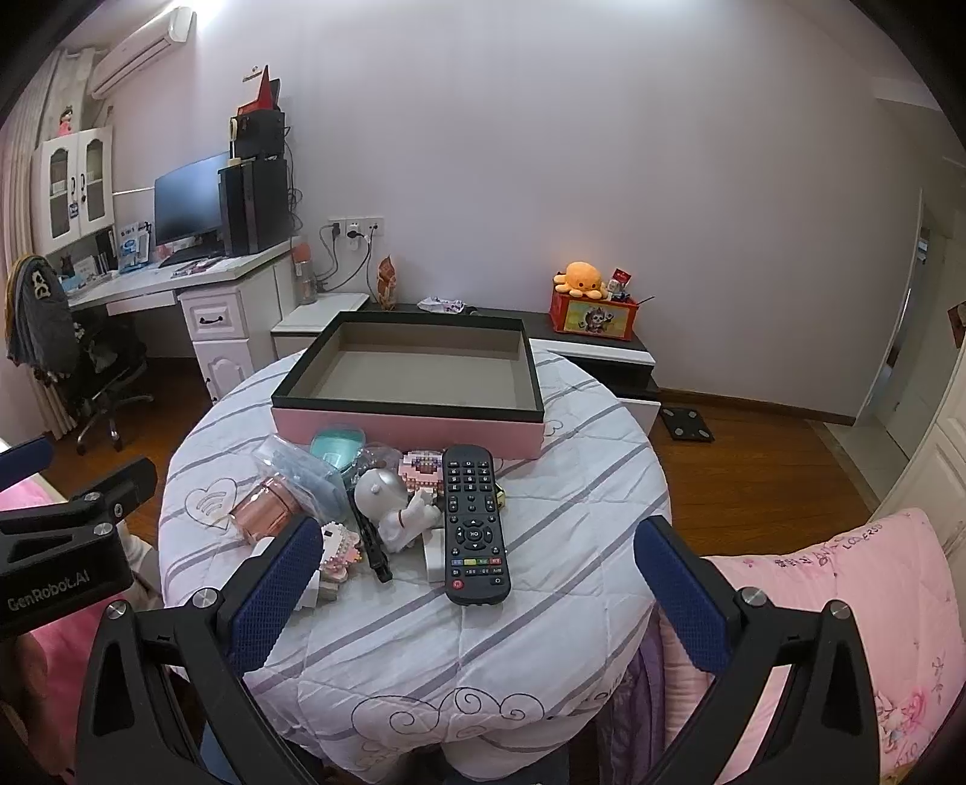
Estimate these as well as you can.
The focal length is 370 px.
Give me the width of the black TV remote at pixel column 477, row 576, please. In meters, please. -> 0.041 meters
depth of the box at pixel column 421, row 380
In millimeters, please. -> 484 millimeters
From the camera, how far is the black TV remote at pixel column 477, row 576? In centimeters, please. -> 24.0 centimeters
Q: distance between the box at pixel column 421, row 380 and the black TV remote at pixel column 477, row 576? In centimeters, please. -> 29.9 centimeters
